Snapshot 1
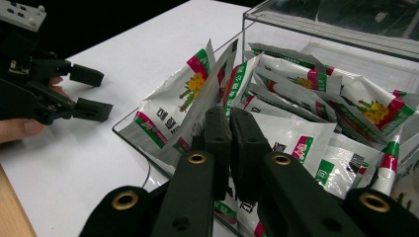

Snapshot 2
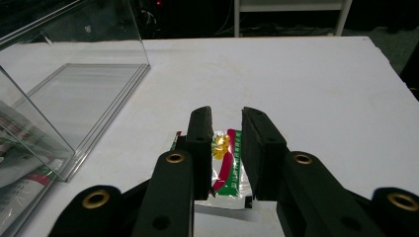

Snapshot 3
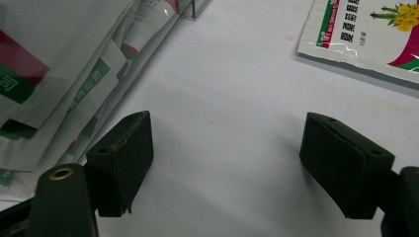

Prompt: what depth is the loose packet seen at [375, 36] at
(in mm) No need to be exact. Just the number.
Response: 132

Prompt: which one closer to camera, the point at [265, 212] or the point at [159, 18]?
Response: point at [265, 212]

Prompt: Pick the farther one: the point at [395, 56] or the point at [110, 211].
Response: point at [395, 56]

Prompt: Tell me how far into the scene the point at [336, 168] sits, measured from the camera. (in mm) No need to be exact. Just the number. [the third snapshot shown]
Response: 71

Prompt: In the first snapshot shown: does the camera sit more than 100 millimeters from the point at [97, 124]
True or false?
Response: True

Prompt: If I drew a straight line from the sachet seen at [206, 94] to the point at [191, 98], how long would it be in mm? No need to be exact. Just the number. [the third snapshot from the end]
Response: 14

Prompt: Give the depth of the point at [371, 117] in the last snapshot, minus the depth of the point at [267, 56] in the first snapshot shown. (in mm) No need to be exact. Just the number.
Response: -64

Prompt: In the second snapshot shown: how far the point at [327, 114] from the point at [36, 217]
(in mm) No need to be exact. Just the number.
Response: 269

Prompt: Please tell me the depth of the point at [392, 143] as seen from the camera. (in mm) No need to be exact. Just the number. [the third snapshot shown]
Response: 108

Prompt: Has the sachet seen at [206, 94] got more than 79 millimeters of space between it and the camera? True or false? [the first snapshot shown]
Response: True

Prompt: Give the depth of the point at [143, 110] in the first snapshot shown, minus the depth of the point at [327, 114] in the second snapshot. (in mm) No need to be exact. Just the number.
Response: -89

